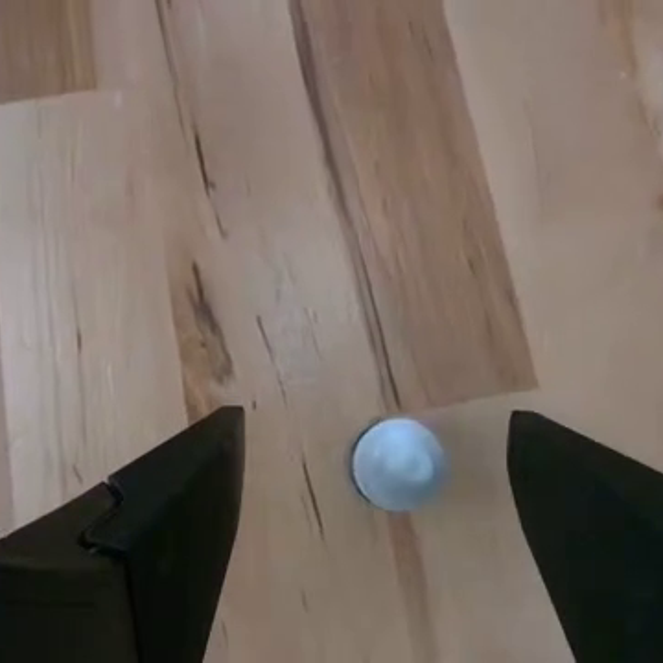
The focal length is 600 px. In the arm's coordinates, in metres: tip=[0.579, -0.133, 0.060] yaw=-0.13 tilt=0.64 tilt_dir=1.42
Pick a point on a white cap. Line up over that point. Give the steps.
White cap: at (396, 442)
Going straight down, the gripper lands at: (388, 441)
Offset right in the picture ≈ 0.001 m
Offset up in the picture ≈ 0.000 m
Picture right, in the arm's axes = (cos(yaw), sin(yaw)) = (cos(-0.13), sin(-0.13)) = (0.992, -0.130)
Picture up, in the arm's axes = (-sin(yaw), cos(yaw)) = (0.130, 0.992)
Move = offset right * picture right + offset up * picture up = 0.001 * (0.992, -0.130) + 0.000 * (0.130, 0.992) = (0.001, 0.000) m
Target = tip + move = (0.579, -0.133) + (0.001, 0.000) = (0.580, -0.133) m
Distance to move = sqrt(0.001^2 + 0.000^2) = 0.001 m
Lined up already (within 0.02 m)? 0.001 < 0.02, so yes
